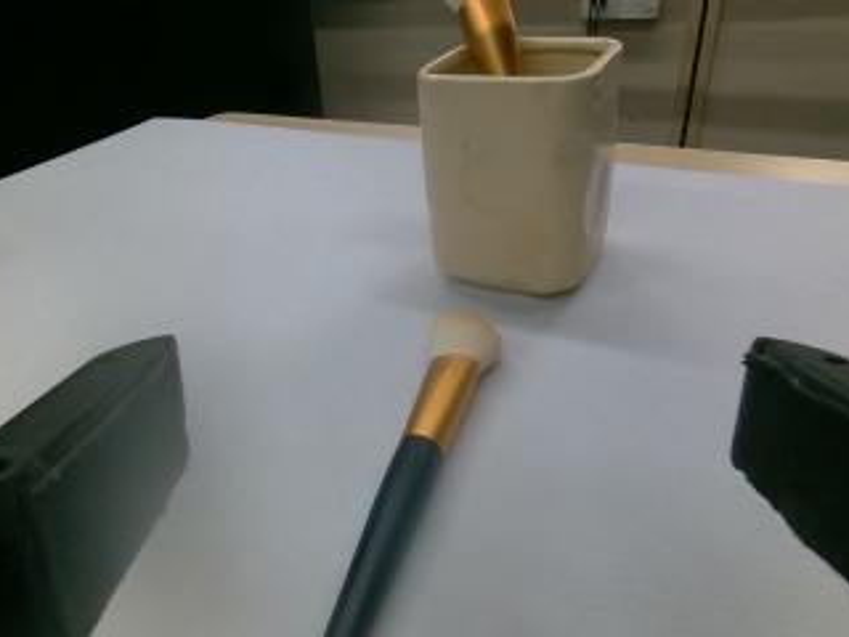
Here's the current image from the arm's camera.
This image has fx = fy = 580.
Q1. the gold ferrule at pixel [447, 391] how wide
[metres] Format: JSON
A1. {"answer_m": 0.020}

Q2. Find the depth of the cup. [metres] Format: JSON
A2. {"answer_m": 0.244}

